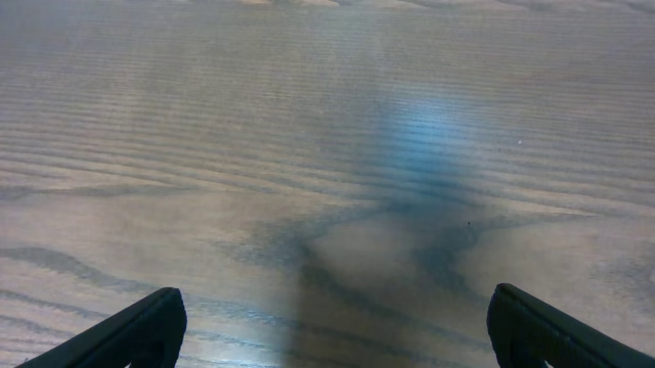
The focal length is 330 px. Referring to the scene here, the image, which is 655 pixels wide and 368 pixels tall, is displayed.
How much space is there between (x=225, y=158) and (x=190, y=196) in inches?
1.34

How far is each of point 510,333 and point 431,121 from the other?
6.95 inches

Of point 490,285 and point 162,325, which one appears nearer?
point 162,325

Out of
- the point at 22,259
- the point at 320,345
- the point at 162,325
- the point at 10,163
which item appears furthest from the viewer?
the point at 10,163

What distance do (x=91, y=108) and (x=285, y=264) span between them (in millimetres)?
196

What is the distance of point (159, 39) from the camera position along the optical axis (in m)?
0.279

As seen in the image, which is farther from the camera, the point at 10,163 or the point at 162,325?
the point at 10,163

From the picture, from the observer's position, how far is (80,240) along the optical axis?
0.688ft

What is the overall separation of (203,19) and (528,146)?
0.278 metres

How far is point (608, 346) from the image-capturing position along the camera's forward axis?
0.061 m

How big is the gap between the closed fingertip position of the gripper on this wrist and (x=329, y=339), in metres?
0.099

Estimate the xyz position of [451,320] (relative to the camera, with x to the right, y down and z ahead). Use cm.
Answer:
(6.7, 7.5, 18.1)

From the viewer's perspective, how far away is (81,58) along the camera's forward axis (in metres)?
0.274

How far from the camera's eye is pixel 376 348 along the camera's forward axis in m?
0.178

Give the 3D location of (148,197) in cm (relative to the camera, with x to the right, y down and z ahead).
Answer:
(-12.0, 0.9, 22.0)

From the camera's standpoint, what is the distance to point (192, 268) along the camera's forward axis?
0.655 feet

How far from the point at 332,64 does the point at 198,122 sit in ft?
0.362

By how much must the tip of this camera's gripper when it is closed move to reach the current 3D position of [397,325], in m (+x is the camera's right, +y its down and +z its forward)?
(0.038, 0.044, 0.086)

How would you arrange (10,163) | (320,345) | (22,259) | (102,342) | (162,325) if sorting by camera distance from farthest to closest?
(10,163), (22,259), (320,345), (162,325), (102,342)

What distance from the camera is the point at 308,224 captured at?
0.207 m

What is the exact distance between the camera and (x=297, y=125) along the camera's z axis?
237 millimetres

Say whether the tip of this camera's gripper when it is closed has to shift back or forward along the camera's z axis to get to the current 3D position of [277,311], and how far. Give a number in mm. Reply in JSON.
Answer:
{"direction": "forward", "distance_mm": 92}

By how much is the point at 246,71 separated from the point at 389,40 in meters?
0.117

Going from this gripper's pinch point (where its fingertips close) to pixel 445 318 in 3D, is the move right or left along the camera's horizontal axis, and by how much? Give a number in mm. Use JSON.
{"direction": "right", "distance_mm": 64}

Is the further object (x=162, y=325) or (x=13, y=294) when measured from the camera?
(x=13, y=294)

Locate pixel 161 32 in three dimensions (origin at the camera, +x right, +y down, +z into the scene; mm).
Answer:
(-145, -131, 283)

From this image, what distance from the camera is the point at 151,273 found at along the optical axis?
0.654ft
